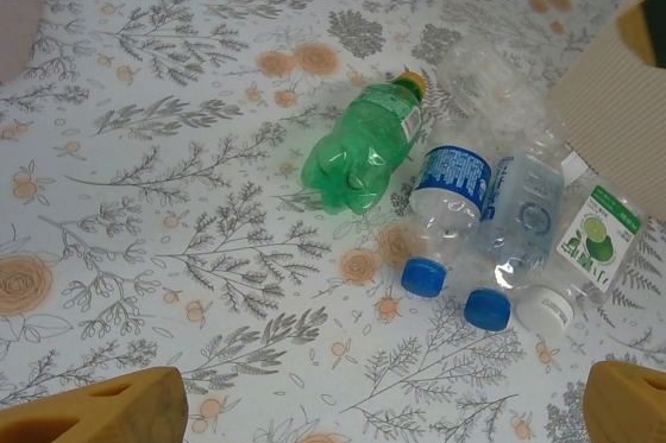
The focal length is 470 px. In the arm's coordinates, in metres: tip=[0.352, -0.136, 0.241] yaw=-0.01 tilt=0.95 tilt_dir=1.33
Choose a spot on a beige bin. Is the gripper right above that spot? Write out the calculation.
Beige bin: pixel (648, 120)
Going straight down, the gripper lands at: (275, 430)
Error right in the picture ~ 0.288 m
Error up in the picture ~ 0.240 m
Picture right, in the arm's axes = (cos(yaw), sin(yaw)) = (cos(-0.01), sin(-0.01)) = (1.000, -0.010)
Picture up, in the arm's axes = (-sin(yaw), cos(yaw)) = (0.010, 1.000)
Move = error right * picture right + error up * picture up = 0.288 * (1.000, -0.010) + 0.240 * (0.010, 1.000) = (0.290, 0.237) m
New position = tip + move = (0.352, -0.136) + (0.290, 0.237) = (0.642, 0.101) m
Distance to move = sqrt(0.290**2 + 0.237**2) = 0.375 m
Lined up (within 0.02 m)? 0.375 >= 0.02, so no
